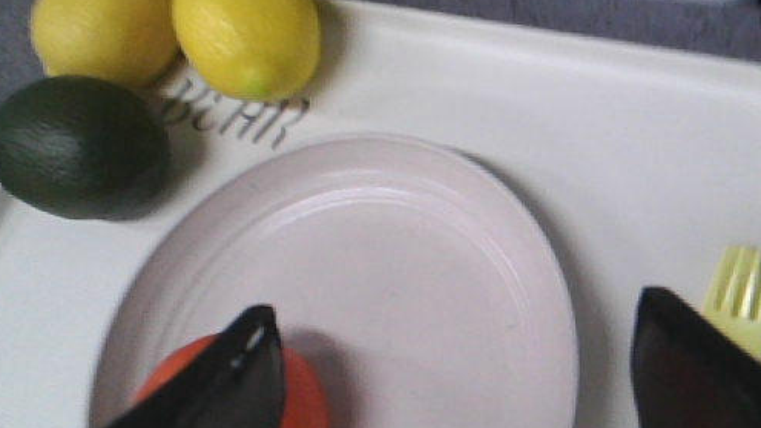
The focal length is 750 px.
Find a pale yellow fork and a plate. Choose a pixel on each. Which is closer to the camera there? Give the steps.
Pale yellow fork: at (740, 301), depth ≈ 27.2 cm
Plate: at (402, 267), depth ≈ 32.2 cm
Comparison: 27.2 < 32.2
Closer: pale yellow fork
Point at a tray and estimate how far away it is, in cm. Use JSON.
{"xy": [651, 157], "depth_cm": 31.6}
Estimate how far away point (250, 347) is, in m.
0.097
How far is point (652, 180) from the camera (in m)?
0.312
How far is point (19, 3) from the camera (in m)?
0.476
